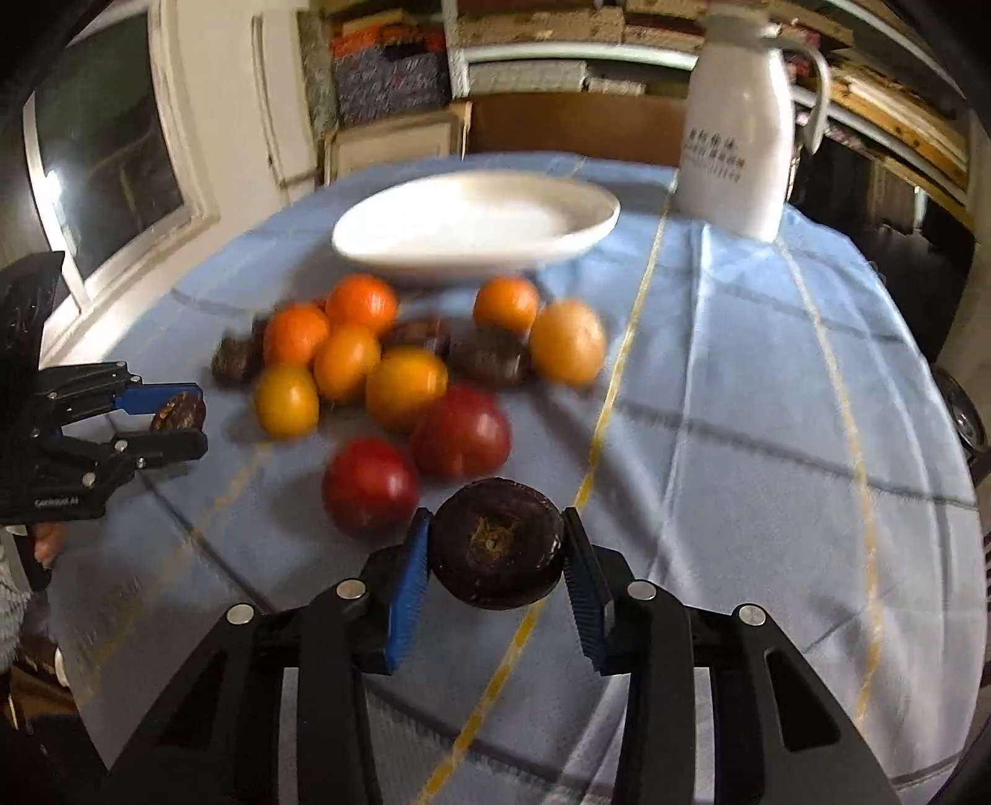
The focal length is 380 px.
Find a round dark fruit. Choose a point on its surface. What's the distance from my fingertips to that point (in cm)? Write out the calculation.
Where the fingertips would meet: pixel (501, 527), depth ≈ 12.9 cm
Round dark fruit: pixel (497, 545), depth ≈ 10.3 cm
Ahead = object depth − fingertip depth = 10.3 − 12.9 = -2.6 cm
Right of the fingertips ≈ -0.1 cm
Down from the fingertips ≈ -0.2 cm
Total distance = √(ahead² + right² + down²) = √((-2.6)² + (-0.1)² + (-0.2)²) = 2.6 cm
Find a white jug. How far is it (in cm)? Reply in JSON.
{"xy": [736, 155], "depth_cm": 26.8}
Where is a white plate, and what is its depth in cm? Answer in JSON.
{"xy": [477, 223], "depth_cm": 34.3}
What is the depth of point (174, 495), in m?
0.163
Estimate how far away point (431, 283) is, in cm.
27.5
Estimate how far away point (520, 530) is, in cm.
10.6
